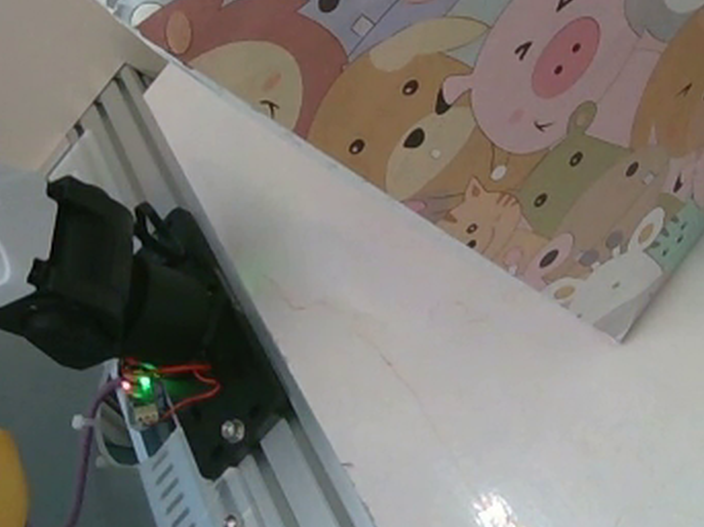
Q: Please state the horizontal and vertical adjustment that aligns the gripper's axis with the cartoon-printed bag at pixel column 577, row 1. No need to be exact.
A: Slide 45mm right and 16mm up.
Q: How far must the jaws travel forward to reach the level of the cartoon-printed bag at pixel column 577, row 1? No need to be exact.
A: 159mm or so.
